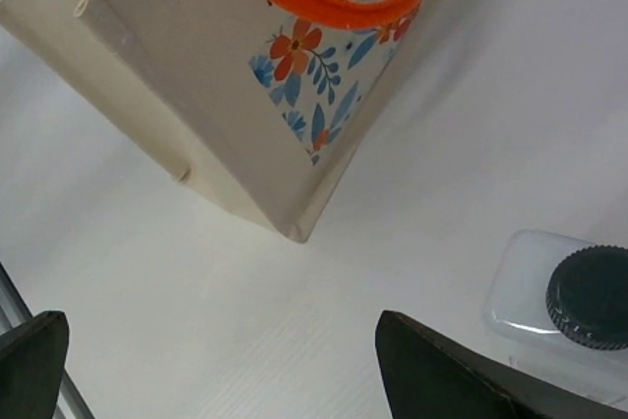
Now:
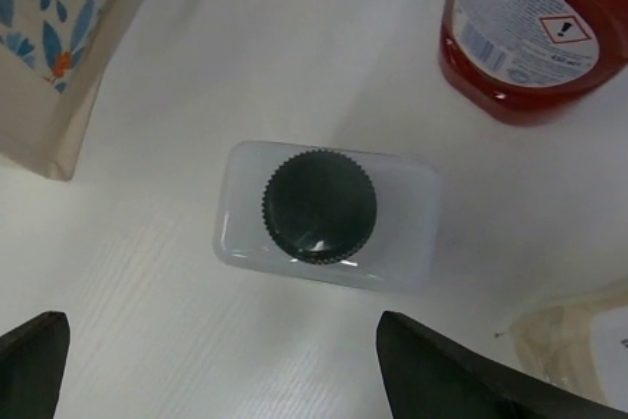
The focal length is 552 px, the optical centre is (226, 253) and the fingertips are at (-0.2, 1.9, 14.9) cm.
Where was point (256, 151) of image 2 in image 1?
[538, 239]
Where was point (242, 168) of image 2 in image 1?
[521, 252]
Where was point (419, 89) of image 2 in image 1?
out of view
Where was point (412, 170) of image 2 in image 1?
out of view
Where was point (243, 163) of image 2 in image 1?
[522, 248]
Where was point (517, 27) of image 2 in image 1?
out of view
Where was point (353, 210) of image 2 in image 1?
out of view
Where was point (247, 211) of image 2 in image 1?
[524, 289]
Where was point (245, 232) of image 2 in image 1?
[517, 307]
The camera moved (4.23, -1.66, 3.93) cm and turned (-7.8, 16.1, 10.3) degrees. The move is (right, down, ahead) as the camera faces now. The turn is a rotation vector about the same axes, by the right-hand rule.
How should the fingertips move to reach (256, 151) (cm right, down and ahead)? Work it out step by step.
Same point in image 1: (538, 239)
Lens distortion: small
Corrected for the turn = (538, 239) rotated by (7.8, -16.1, -10.3) degrees = (348, 131)
Shift in x = 348 − 256 = 92 px
Pixels from centre = 348 − 226 = 122 px
Depth = (focal length × move right − pixels from centre × move ahead) / shift = (552 × 4.23 − 122 × 3.93) / 92 = (2334.96 − 479.46) / 92 = 1855.5 / 92 = 20.2 cm
Right of the camera = (x − centre x) × depth / focal length = (256 − 226) × 20.2 / 552 = 1.1 cm
Down from the camera = (y − centre y) × depth / focal length = (151 − 253) × 20.2 / 552 = -3.7 cm
From the fingertips = (right, down, depth) − fingertips = (1.1, -3.7, 20.2) − (-0.2, 1.9, 14.9) = (1.3, -5.6, 5.3) cm
If I closed now, would that point be between the fingertips? no
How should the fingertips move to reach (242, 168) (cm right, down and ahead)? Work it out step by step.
Same point in image 1: (521, 252)
Lens distortion: small
Corrected for the turn = (521, 252) rotated by (7.8, -16.1, -10.3) degrees = (336, 145)
Shift in x = 336 − 242 = 94 px
Pixels from centre = 336 − 226 = 110 px
Depth = (focal length × move right − pixels from centre × move ahead) / shift = (552 × 4.23 − 110 × 3.93) / 94 = (2334.96 − 432.3) / 94 = 1902.66 / 94 = 20.2 cm
Right of the camera = (x − centre x) × depth / focal length = (242 − 226) × 20.2 / 552 = 0.6 cm
Down from the camera = (y − centre y) × depth / focal length = (168 − 253) × 20.2 / 552 = -3.1 cm
From the fingertips = (right, down, depth) − fingertips = (0.6, -3.1, 20.2) − (-0.2, 1.9, 14.9) = (0.8, -5.0, 5.3) cm
If I closed now, would that point be between the fingertips? no
